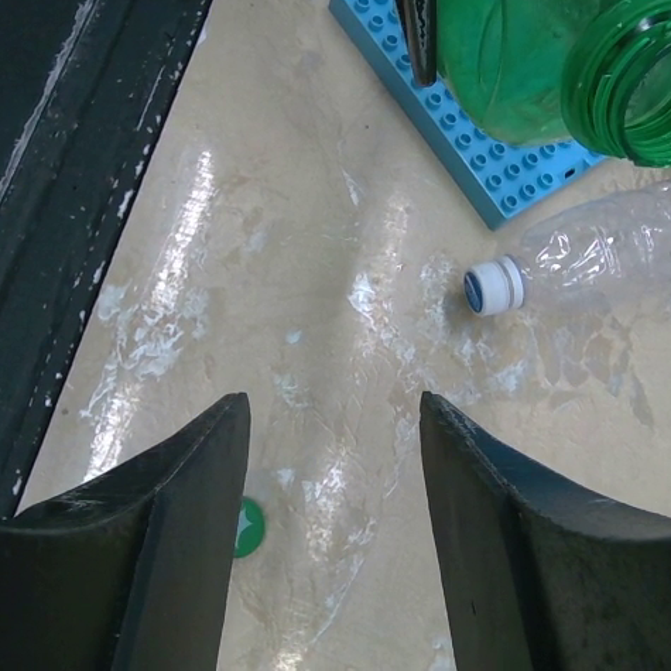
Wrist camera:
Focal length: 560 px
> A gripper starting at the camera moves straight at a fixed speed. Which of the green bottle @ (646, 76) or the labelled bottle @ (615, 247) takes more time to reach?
the labelled bottle
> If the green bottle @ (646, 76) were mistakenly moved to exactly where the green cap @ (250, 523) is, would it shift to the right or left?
left
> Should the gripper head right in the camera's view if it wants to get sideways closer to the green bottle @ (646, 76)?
yes
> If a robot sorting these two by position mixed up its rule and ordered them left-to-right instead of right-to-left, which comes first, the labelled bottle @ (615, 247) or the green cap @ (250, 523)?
the green cap
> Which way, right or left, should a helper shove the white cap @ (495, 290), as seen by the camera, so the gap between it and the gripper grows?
right
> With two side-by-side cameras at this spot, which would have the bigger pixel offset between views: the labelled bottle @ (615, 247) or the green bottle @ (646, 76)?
the green bottle
